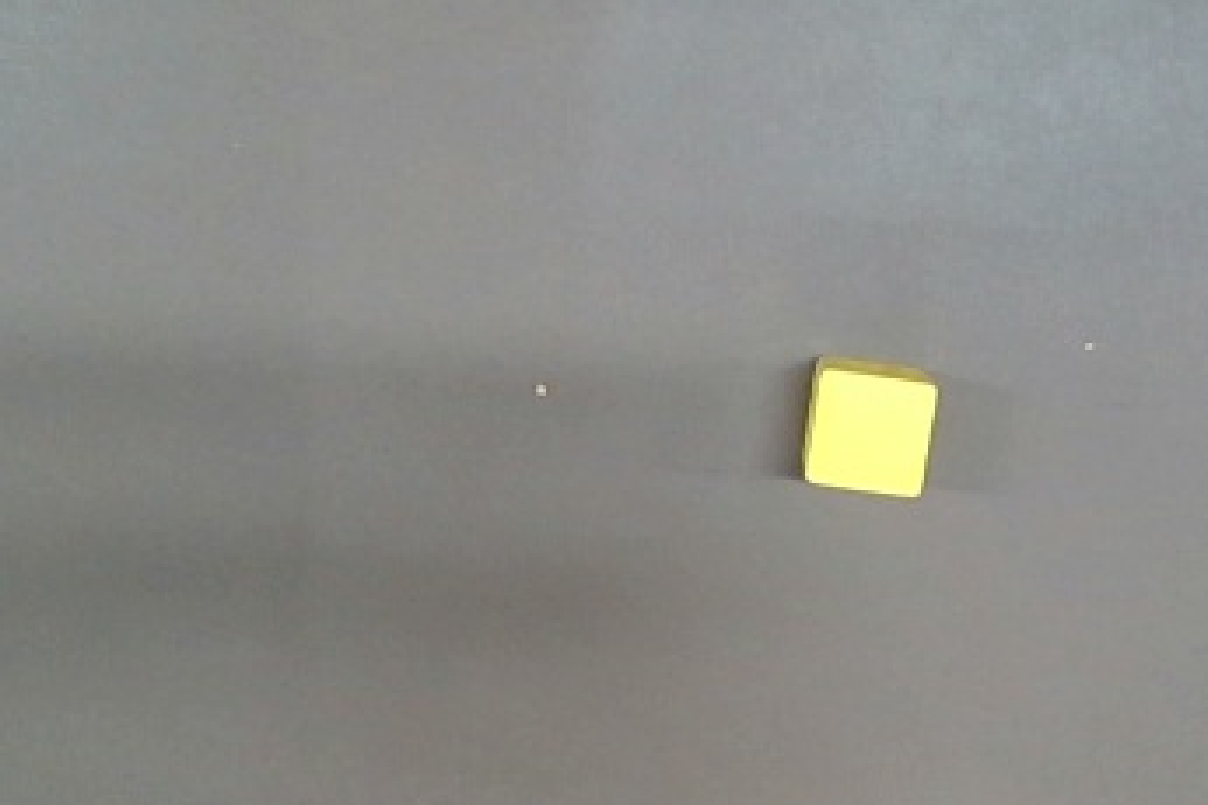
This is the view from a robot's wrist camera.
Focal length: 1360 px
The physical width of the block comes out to 5.3 cm.
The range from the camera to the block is 57.3 cm.
